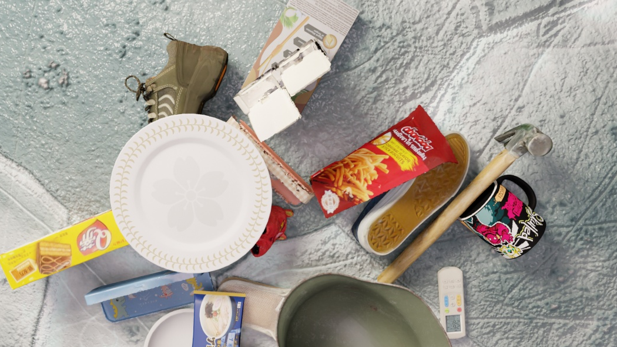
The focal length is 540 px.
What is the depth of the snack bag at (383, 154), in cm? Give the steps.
Edges: (312, 188), (440, 133)
True size across the line of sight ~ 21.4 cm
Apparent size = sqrt((440 - 312)**2 + (188 - 133)**2) = 139 px
Depth = focal length * true size / apparent size = 540 * 21.4 / 139 = 83.1 cm
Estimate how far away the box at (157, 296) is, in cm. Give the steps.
Edges: (88, 304), (211, 276)
True size across the line of sight ~ 21.4 cm
Apparent size = sqrt((211 - 88)**2 + (304 - 276)**2) = 126 px
Depth = focal length * true size / apparent size = 540 * 21.4 / 126 = 91.7 cm
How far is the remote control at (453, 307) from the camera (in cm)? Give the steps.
Edges: (449, 266), (453, 339)
True size across the line of sight ~ 12.1 cm
Apparent size = sqrt((453 - 449)**2 + (339 - 266)**2) = 73 px
Depth = focal length * true size / apparent size = 540 * 12.1 / 73 = 89.5 cm
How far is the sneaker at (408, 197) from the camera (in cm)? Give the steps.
Edges: (360, 244), (468, 146)
True size across the line of sight ~ 23.1 cm
Apparent size = sqrt((468 - 360)**2 + (244 - 146)**2) = 146 px
Depth = focal length * true size / apparent size = 540 * 23.1 / 146 = 85.4 cm
